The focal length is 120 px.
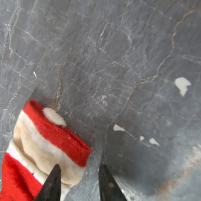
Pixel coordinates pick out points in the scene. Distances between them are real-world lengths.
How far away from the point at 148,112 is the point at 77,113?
53mm

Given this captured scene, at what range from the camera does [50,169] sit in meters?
0.10

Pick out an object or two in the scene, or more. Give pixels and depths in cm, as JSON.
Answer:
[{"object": "matching red sock", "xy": [45, 142], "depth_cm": 9.5}]

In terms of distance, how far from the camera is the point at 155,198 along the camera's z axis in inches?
3.75

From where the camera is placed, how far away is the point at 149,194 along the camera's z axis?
0.315 ft

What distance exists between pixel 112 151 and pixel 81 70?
6.4 centimetres

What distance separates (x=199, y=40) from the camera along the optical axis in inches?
3.18

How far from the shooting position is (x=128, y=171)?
97 millimetres

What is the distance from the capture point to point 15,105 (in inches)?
4.50

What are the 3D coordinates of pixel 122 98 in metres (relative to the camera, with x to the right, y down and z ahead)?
(0.015, -0.001, 0.092)

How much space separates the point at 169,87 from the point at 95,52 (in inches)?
2.15

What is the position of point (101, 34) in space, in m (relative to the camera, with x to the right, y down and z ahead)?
(0.000, -0.045, 0.091)

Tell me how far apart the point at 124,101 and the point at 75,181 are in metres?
0.07

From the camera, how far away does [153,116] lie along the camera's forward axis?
3.53 inches

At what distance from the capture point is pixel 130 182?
0.10 meters
